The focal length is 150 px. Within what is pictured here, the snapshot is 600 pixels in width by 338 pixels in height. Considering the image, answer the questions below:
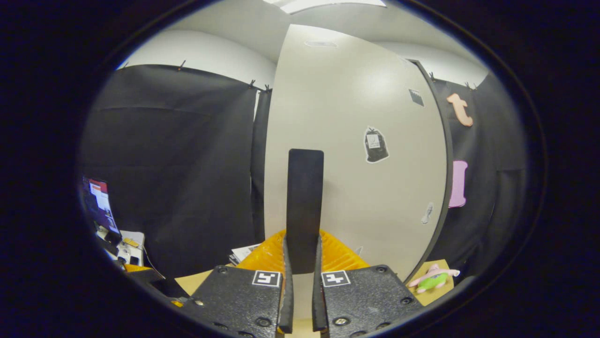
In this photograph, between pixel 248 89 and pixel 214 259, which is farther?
pixel 248 89

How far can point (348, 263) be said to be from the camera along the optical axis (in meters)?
0.075

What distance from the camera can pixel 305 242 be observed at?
120 mm

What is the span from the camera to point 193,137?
22.40 inches

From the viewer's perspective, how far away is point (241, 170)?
2.538ft

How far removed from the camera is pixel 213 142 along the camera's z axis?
2.135 feet

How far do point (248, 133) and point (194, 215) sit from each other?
1.916 feet

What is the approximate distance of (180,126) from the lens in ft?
1.684

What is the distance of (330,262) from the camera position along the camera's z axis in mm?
79

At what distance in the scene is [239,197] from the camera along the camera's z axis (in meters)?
0.745

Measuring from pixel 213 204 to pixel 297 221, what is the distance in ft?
2.151

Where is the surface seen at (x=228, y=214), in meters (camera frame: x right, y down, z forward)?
(-0.373, 0.241, 0.674)

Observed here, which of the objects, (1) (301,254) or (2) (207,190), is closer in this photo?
(1) (301,254)

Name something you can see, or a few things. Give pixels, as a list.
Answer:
- cabinet door (356,155)

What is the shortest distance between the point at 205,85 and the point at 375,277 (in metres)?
1.000

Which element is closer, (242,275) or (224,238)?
(242,275)

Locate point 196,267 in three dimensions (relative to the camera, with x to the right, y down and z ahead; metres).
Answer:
(-0.502, 0.517, 0.443)

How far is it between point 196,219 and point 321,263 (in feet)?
2.211
